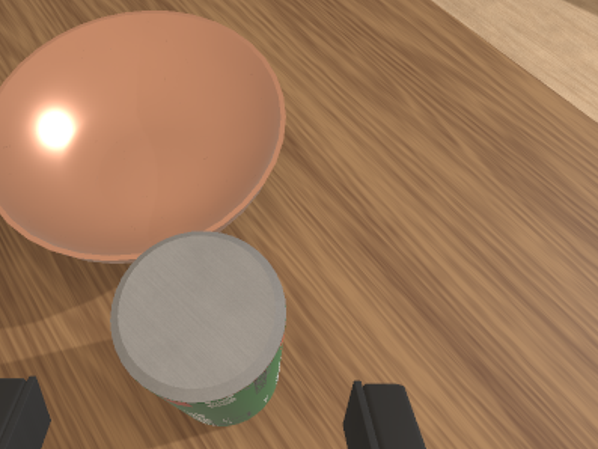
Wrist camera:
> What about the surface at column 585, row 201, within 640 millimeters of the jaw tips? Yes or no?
yes
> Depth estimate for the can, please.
~170 millimeters
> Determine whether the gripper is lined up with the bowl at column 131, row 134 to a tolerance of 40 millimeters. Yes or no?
no
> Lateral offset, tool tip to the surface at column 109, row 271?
left: 72 millimeters
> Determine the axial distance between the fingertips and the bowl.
~251 millimeters
